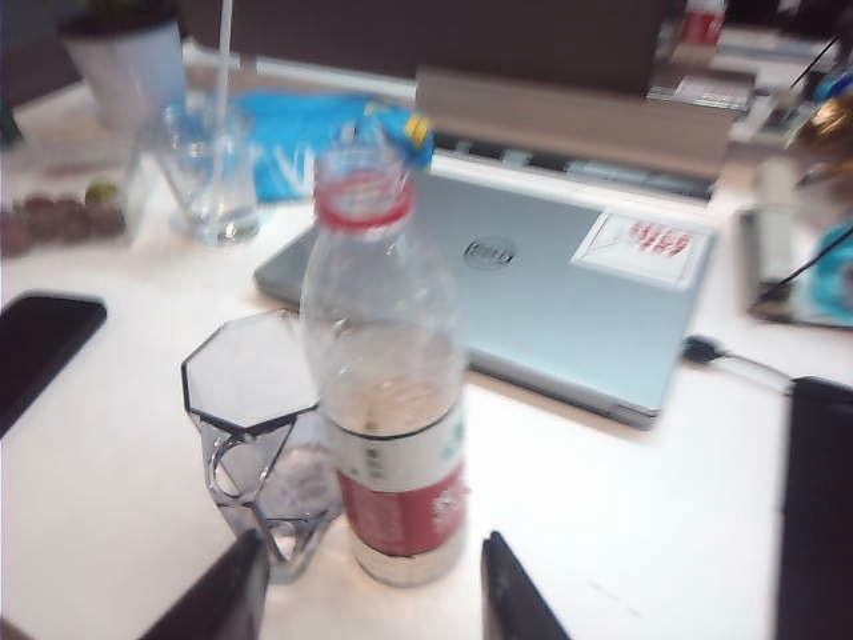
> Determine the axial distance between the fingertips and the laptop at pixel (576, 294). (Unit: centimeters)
34.0 cm
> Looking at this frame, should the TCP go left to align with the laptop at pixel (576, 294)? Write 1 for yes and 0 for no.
0
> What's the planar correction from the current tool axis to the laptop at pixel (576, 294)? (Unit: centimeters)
right: 10.9 cm, down: 14.2 cm
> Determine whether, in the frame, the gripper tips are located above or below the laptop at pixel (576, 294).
below
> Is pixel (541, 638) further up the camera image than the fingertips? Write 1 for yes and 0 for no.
0
